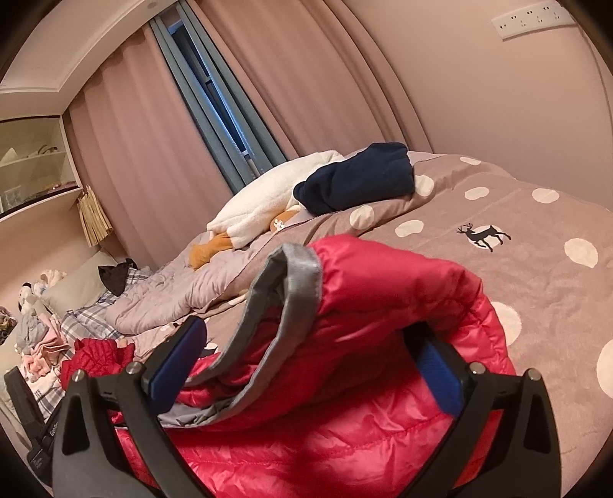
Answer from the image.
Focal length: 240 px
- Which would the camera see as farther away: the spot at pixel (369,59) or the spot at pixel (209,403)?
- The spot at pixel (369,59) is further.
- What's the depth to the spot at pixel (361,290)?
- It's roughly 83mm from the lens.
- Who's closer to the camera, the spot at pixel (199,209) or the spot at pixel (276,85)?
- the spot at pixel (276,85)
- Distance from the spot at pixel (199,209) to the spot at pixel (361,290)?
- My estimate is 1501mm.
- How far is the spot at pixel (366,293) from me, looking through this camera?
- I'd say 83mm.
